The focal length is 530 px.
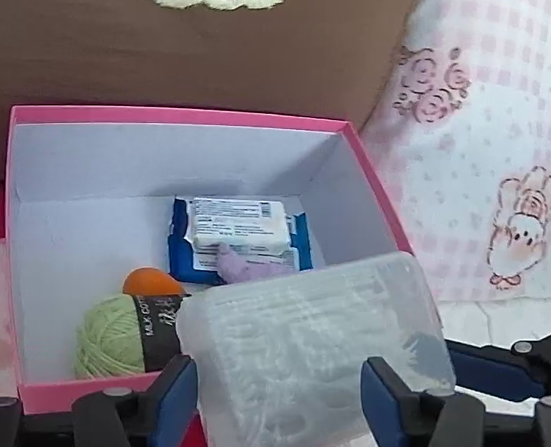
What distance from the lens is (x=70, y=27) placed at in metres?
0.337

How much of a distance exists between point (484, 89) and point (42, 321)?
433 millimetres

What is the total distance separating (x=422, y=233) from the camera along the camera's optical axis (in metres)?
0.475

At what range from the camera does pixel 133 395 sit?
0.102 m

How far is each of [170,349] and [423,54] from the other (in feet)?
1.109

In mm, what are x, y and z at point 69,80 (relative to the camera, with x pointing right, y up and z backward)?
(-149, 105, -354)

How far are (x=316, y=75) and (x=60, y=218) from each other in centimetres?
24.2

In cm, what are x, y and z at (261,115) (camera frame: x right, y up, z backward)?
(-1.1, 8.6, -41.7)

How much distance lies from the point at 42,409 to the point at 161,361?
0.081 metres

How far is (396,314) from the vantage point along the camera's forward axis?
170 millimetres

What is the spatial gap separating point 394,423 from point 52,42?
0.342 metres

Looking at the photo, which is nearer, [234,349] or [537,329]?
[234,349]

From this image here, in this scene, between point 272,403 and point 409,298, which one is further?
point 409,298

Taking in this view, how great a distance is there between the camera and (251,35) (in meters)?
0.380

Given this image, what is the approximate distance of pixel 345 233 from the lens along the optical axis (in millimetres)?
461

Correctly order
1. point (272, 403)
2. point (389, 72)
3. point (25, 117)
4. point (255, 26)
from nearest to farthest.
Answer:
point (272, 403) → point (25, 117) → point (255, 26) → point (389, 72)

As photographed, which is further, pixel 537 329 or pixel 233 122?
pixel 537 329

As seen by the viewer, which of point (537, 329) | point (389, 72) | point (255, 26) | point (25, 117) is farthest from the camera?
point (537, 329)

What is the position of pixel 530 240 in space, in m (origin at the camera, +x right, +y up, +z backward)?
(0.277, -0.017, -0.528)

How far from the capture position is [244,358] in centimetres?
14.6

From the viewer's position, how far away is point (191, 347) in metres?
0.150

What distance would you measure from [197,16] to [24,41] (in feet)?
0.415

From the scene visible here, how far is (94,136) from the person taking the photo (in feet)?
1.234
